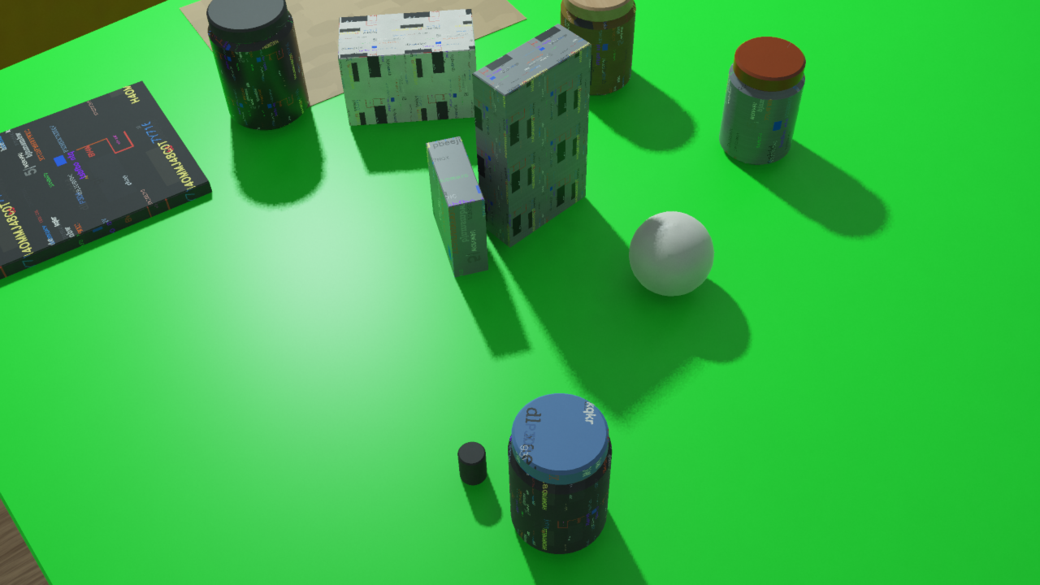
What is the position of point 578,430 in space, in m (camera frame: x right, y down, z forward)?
(0.036, 0.086, 0.709)

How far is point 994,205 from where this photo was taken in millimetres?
975

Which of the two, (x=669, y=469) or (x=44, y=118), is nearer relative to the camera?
(x=669, y=469)

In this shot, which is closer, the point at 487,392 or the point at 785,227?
the point at 487,392

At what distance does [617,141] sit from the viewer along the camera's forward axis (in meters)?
1.035

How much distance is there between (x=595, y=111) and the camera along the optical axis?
41.84 inches

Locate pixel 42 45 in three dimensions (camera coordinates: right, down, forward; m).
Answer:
(-0.612, -0.316, 1.462)

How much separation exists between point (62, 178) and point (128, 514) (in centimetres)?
35.0

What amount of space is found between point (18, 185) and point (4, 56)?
0.536 metres

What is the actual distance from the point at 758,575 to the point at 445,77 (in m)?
0.514

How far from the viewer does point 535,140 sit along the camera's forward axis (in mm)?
888

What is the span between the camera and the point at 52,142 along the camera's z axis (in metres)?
1.027

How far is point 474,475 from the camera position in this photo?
79.3 cm

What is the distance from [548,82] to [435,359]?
0.227 meters

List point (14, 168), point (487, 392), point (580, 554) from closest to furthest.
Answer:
point (580, 554)
point (487, 392)
point (14, 168)

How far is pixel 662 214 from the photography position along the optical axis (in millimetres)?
887

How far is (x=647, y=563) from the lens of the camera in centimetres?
76.2
